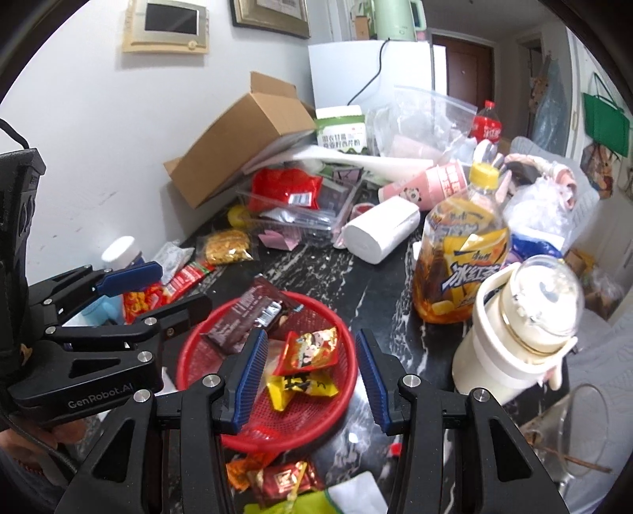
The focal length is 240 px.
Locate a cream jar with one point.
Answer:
(518,340)

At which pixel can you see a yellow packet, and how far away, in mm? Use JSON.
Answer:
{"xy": [296, 387], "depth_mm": 209}

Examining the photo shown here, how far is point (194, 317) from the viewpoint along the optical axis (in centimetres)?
13.5

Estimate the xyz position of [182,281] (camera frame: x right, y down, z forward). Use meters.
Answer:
(-0.223, 0.020, 0.383)

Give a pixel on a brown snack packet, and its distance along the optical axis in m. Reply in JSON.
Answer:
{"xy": [241, 316], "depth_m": 0.234}

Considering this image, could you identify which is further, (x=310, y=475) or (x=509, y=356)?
(x=310, y=475)

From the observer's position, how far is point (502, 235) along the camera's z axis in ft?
0.596

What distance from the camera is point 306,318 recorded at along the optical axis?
0.265 metres

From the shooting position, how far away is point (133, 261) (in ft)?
1.110

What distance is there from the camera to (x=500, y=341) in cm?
13.4

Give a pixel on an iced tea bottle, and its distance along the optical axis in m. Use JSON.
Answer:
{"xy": [459, 253], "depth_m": 0.199}

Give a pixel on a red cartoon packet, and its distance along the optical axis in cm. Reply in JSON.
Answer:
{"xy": [313, 348], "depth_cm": 21.9}

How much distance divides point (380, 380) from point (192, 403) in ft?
0.204

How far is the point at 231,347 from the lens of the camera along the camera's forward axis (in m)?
0.215

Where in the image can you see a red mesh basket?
(190, 348)

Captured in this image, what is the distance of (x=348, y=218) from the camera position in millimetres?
433

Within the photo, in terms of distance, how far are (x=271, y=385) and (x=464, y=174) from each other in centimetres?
44.4

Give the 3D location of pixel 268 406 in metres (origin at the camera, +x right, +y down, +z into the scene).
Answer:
(-0.046, 0.144, 0.228)

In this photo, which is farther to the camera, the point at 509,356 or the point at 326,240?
the point at 326,240

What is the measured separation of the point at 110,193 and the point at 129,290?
0.318 meters

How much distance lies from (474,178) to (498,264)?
92 millimetres

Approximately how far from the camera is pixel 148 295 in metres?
0.358

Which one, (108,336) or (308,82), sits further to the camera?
(308,82)
